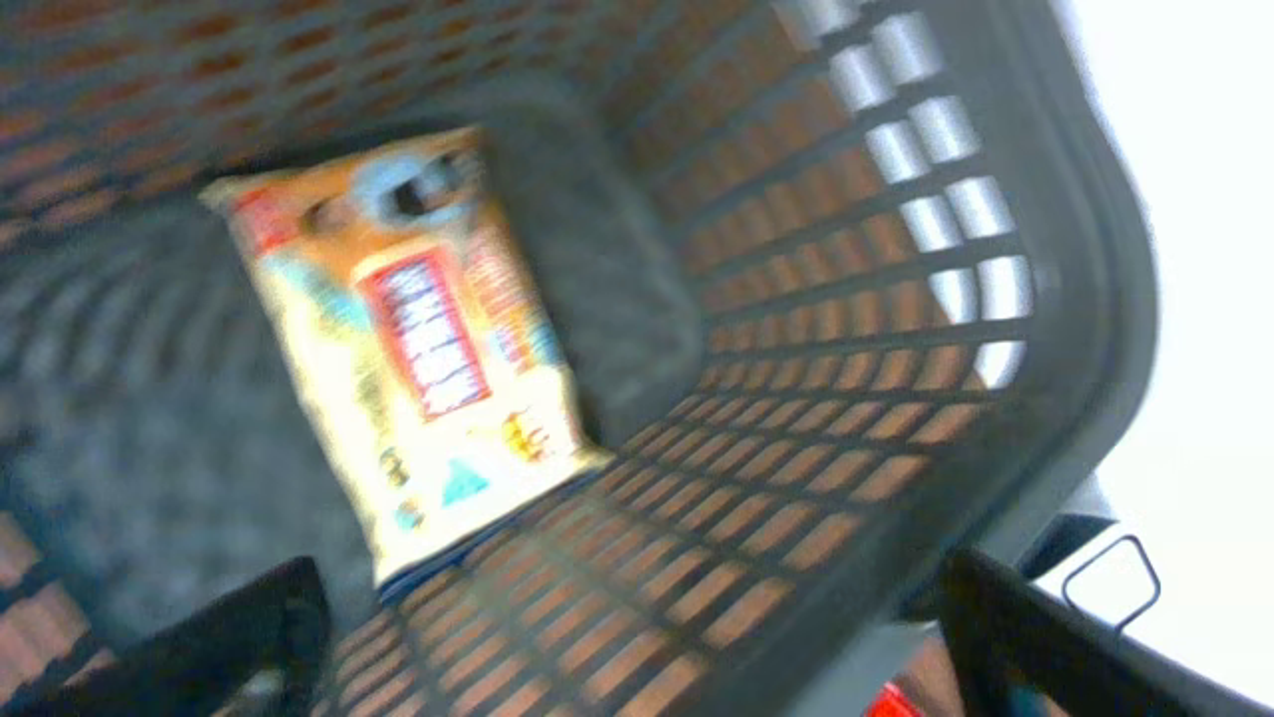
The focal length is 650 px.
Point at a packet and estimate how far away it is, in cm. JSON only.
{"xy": [430, 375], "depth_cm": 34.6}
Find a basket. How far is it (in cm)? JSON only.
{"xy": [807, 178], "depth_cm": 32.3}
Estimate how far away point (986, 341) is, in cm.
27.0
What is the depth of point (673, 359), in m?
0.43
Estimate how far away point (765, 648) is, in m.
0.18
